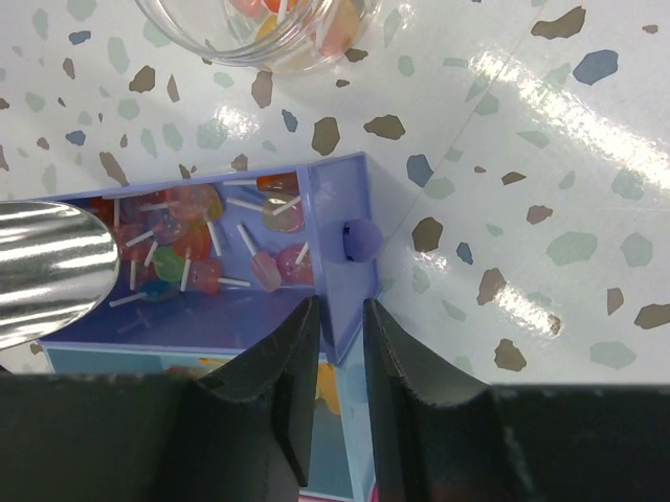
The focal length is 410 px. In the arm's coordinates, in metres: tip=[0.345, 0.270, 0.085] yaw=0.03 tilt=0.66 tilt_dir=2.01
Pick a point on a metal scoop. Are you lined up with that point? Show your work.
Metal scoop: pixel (59, 253)
Where the gripper would land if it went straight down: (346, 298)
Offset right in the image ≈ -0.119 m
Offset up in the image ≈ 0.013 m
Image right, in the arm's axes = (cos(yaw), sin(yaw)) = (cos(0.03), sin(0.03)) = (1.000, 0.030)
Image up, in the arm's axes = (-sin(yaw), cos(yaw)) = (-0.030, 1.000)
Move = offset right * image right + offset up * image up = -0.119 * (1.000, 0.030) + 0.013 * (-0.030, 1.000) = (-0.119, 0.009) m
New position = tip + move = (0.345, 0.270) + (-0.119, 0.009) = (0.226, 0.279) m
Distance to move = sqrt((-0.119)^2 + 0.009^2) = 0.119 m
Lined up (within 0.02 m)? 0.119 >= 0.02, so no
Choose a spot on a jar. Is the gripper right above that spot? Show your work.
Jar: pixel (275, 36)
Where the gripper would land if it went straight down: (346, 298)
Offset right in the image ≈ -0.024 m
Offset up in the image ≈ 0.092 m
Image right, in the arm's axes = (cos(yaw), sin(yaw)) = (cos(0.03), sin(0.03)) = (1.000, 0.030)
Image up, in the arm's axes = (-sin(yaw), cos(yaw)) = (-0.030, 1.000)
Move = offset right * image right + offset up * image up = -0.024 * (1.000, 0.030) + 0.092 * (-0.030, 1.000) = (-0.027, 0.091) m
New position = tip + move = (0.345, 0.270) + (-0.027, 0.091) = (0.318, 0.361) m
Distance to move = sqrt((-0.027)^2 + 0.091^2) = 0.095 m
Lined up (within 0.02 m)? 0.095 >= 0.02, so no
